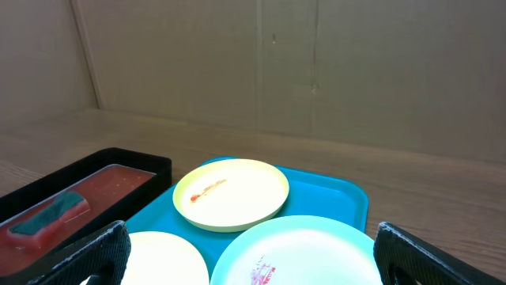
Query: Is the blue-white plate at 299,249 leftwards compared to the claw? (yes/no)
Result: No
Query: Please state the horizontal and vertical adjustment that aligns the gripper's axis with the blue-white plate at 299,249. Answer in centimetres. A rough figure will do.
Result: It's 6 centimetres right and 17 centimetres down in the gripper's frame.
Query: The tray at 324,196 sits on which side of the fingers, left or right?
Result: Right!
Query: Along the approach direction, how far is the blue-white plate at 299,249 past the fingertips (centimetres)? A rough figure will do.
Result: Approx. 15 centimetres.
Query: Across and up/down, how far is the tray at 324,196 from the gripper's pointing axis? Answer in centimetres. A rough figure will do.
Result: The alignment correction needed for the tray at 324,196 in the tool frame is 12 centimetres right and 18 centimetres down.
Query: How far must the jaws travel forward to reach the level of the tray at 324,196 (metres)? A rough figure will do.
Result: Around 0.26 metres forward.
